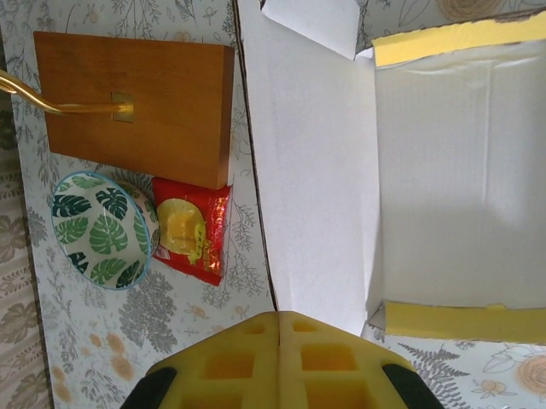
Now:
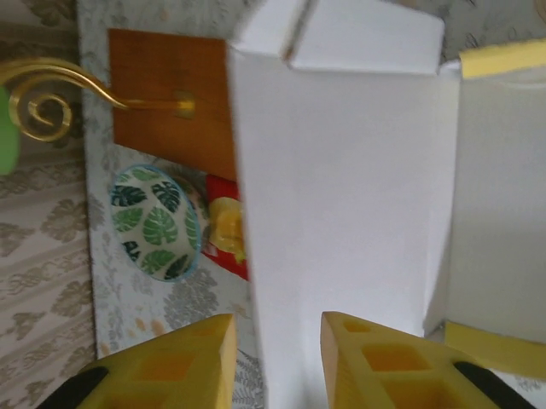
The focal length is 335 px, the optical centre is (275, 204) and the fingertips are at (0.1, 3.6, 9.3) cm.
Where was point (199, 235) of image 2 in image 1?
[149, 239]
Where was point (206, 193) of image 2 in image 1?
[153, 197]
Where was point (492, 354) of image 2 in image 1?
[427, 323]
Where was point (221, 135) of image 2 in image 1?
[163, 137]
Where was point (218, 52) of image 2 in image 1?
[154, 53]
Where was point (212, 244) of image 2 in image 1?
[163, 247]
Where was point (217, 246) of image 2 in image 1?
[168, 249]
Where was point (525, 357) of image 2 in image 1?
[455, 322]
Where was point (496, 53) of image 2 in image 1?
[401, 39]
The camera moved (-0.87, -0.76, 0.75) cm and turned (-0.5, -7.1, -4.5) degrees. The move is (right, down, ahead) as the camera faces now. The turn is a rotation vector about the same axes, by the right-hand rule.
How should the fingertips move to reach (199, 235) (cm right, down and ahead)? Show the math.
Match in image 1: (149, 239)
Lens distortion: small
With the camera's turn undone = (149, 239) rotated by (0.5, 7.1, 4.5) degrees = (192, 227)
Parallax in y = 227 - 235 = -8 px, too small to triangulate
Depth: about 30.6 cm
Right of the camera = (x - centre x) * depth / focal length = (199 - 275) * 30.6 / 335 = -6.9 cm
Down from the camera = (y - centre y) * depth / focal length = (235 - 204) * 30.6 / 335 = 2.8 cm
Offset = (right, down, depth) - fingertips = (-6.9, 2.8, 30.6) - (0.1, 3.6, 9.3) = (-7.0, -0.8, 21.3) cm
Would the fingertips close on that exact spot? no
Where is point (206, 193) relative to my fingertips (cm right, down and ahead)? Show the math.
Match in image 1: (153, 197)
Lens distortion: small
With the camera's turn undone = (153, 197) rotated by (0.5, 7.1, 4.5) degrees = (199, 187)
Parallax in x = 199 - 206 = -7 px, too small to triangulate
Depth: about 34.2 cm
Right of the camera = (x - centre x) * depth / focal length = (206 - 275) * 34.2 / 335 = -7.0 cm
Down from the camera = (y - centre y) * depth / focal length = (193 - 204) * 34.2 / 335 = -1.1 cm
Offset = (right, down, depth) - fingertips = (-7.0, -1.1, 34.2) - (0.1, 3.6, 9.3) = (-7.1, -4.7, 24.9) cm
Would the fingertips close on that exact spot? no
